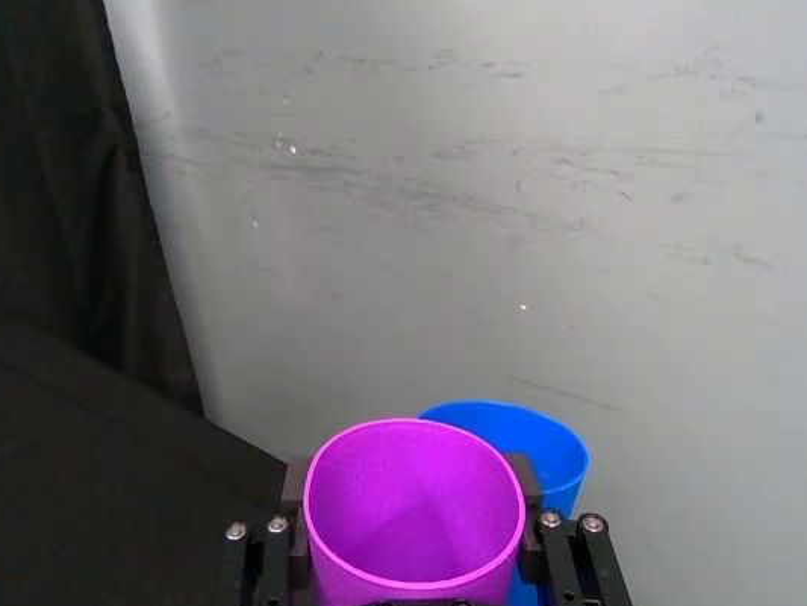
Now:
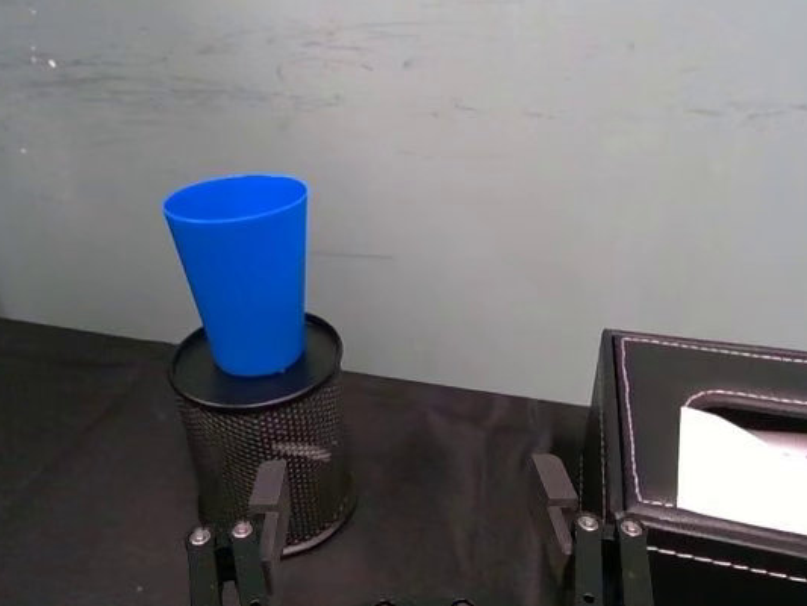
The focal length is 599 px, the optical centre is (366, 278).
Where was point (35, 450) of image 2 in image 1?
out of view
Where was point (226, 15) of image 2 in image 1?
[470, 122]
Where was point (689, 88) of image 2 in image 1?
out of view
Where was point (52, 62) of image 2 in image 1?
[293, 149]
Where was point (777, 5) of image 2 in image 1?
out of view
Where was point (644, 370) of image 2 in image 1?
out of view
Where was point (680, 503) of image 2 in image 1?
out of view
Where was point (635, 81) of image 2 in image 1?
out of view
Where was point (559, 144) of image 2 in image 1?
out of view
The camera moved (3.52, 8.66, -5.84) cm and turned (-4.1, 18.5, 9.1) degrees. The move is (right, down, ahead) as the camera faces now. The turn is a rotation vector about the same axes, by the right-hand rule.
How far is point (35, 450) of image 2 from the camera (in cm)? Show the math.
Same point in image 1: out of view, so can't triangulate
Depth by eye ≈ 37.5 cm
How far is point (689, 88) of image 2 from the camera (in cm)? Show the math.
Same point in image 1: out of view, so can't triangulate
Depth by eye ≈ 56.0 cm
